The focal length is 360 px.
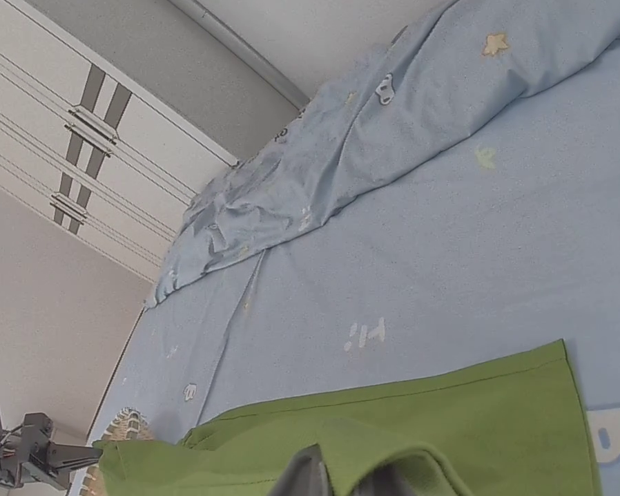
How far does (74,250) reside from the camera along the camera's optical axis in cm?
239.7

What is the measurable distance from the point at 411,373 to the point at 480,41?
38.3 centimetres

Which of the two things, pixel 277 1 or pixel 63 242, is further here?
pixel 63 242

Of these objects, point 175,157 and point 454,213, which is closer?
point 454,213

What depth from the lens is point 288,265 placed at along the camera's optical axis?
56.9 centimetres

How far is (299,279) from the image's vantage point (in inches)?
20.34

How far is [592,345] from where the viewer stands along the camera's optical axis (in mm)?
179

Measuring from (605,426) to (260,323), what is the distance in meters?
0.454

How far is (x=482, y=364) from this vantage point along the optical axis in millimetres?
232

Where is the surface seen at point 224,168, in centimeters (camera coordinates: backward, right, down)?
(-137.2, -33.4, -30.8)

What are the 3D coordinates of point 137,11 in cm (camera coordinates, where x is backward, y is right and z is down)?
(-120.6, -69.4, -94.1)

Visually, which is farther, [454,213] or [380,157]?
[380,157]

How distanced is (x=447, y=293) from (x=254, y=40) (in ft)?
4.962

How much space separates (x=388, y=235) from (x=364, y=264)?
43 mm

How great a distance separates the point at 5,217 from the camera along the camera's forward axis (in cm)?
208.2

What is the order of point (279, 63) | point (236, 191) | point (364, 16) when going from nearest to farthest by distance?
point (236, 191)
point (364, 16)
point (279, 63)

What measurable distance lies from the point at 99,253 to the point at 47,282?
514mm

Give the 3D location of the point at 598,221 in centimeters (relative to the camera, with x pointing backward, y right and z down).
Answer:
(-21.6, 21.2, -2.2)

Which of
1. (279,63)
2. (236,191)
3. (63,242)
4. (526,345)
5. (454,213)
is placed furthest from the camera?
(63,242)

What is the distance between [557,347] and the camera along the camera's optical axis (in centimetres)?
19.5

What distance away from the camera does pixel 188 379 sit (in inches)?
24.66

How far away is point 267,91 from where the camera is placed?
5.063ft

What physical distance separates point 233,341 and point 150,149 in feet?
3.674
